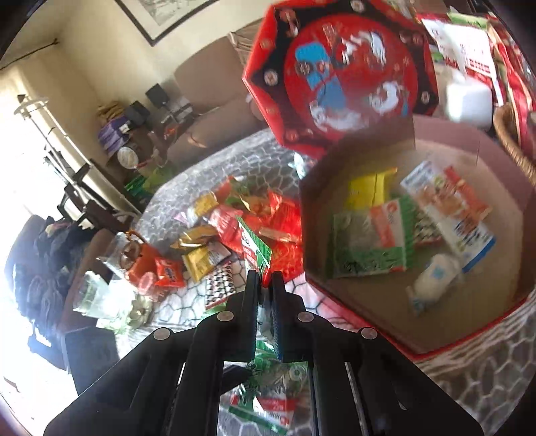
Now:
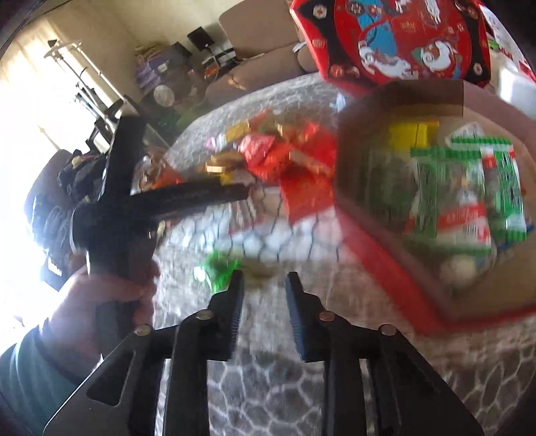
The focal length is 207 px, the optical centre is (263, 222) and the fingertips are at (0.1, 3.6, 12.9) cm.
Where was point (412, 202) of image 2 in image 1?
[374, 258]
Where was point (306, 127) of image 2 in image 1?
[270, 198]
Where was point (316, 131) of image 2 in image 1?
[280, 203]
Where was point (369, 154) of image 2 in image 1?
[333, 217]
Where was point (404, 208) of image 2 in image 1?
[369, 263]
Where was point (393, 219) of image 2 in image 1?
[360, 275]
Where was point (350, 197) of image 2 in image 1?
[320, 274]
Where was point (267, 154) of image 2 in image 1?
[238, 229]
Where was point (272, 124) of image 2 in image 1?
[238, 196]
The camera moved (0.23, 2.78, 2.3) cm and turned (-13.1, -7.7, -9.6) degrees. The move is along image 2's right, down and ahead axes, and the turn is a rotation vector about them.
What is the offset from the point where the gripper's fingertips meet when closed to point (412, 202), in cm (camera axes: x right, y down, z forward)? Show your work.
Match in image 1: (374, 258)
Lens distortion: too large to triangulate
Depth by eye: about 12.0 cm
Right of the camera: about 10.7 cm
Down from the camera: about -1.4 cm
Offset = (right, down, depth) - fingertips = (10.7, -1.4, 12.0) - (0.1, 3.6, 12.9) = (10.6, -5.0, -0.9) cm
Between the fingers? no
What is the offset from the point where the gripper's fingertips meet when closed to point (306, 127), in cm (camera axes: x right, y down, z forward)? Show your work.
Match in image 1: (270, 198)
Lens distortion: too large to triangulate
Depth by eye: about 22.2 cm
Right of the camera: about 5.1 cm
Down from the camera: about -11.2 cm
Offset = (right, down, depth) - fingertips = (5.1, -11.2, 22.2) - (0.1, 3.6, 12.9) = (5.0, -14.8, 9.3) cm
Between the fingers? no
